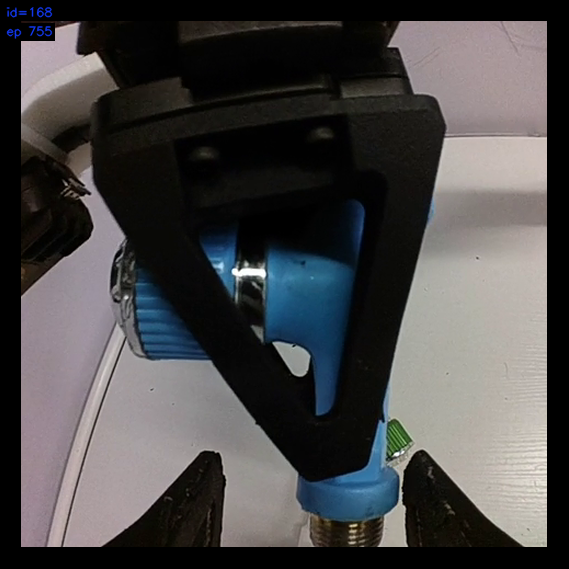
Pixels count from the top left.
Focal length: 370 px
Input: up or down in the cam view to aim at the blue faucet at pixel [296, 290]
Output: up
